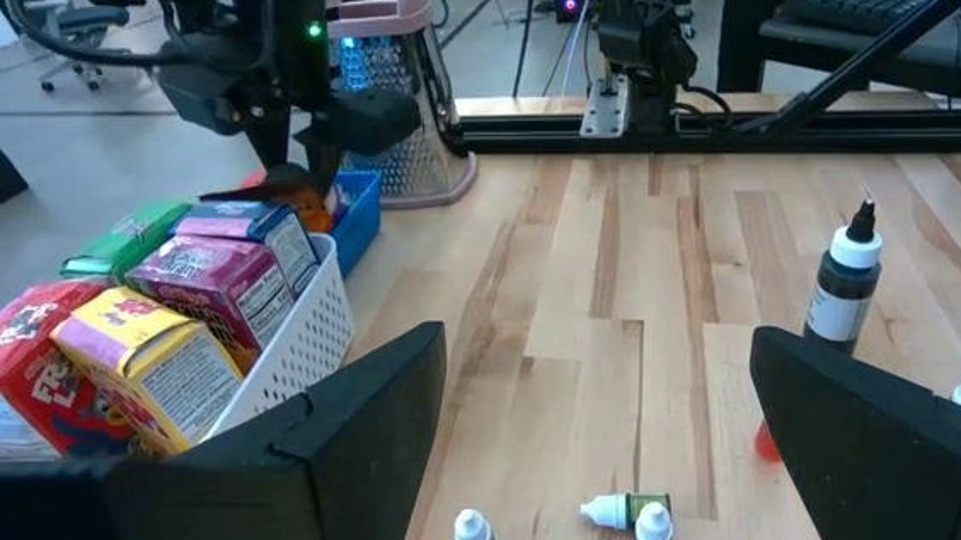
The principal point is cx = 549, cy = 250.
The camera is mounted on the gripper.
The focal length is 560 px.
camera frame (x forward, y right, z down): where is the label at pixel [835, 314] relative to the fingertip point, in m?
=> [0.251, 0.177, 0.023]
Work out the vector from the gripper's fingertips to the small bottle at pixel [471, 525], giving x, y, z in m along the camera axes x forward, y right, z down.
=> [0.160, -0.049, 0.115]
